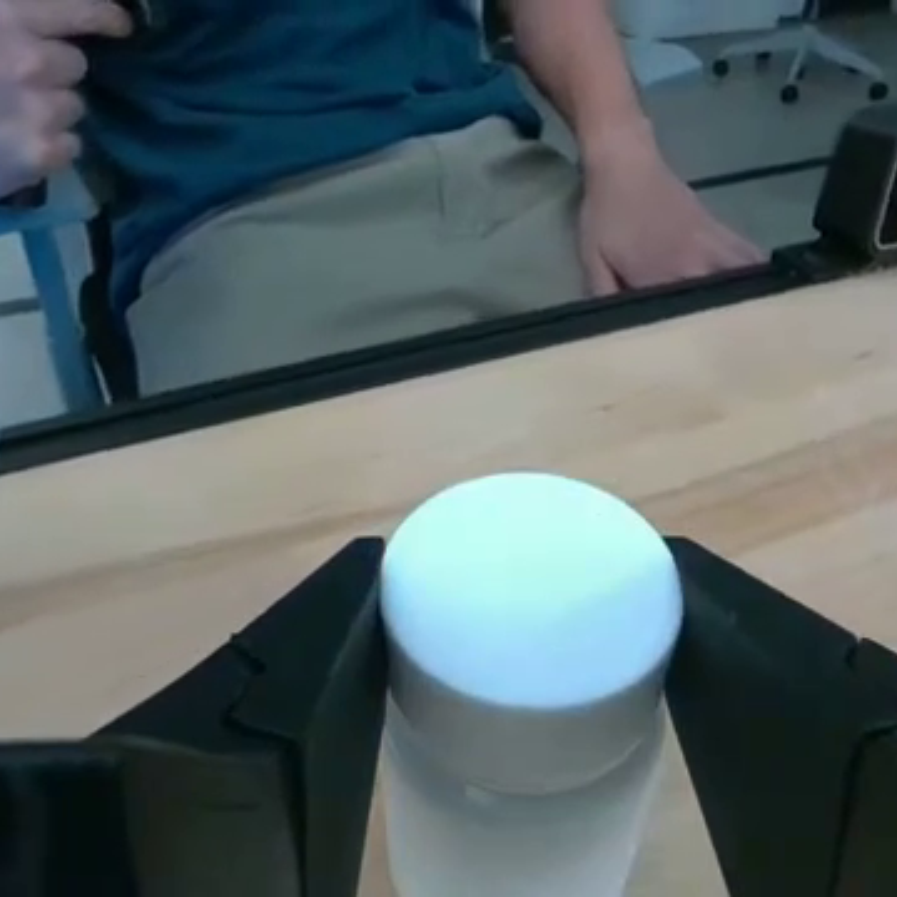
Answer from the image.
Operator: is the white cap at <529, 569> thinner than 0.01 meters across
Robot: No
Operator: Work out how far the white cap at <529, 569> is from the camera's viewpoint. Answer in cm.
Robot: Estimated at 9.5 centimeters.
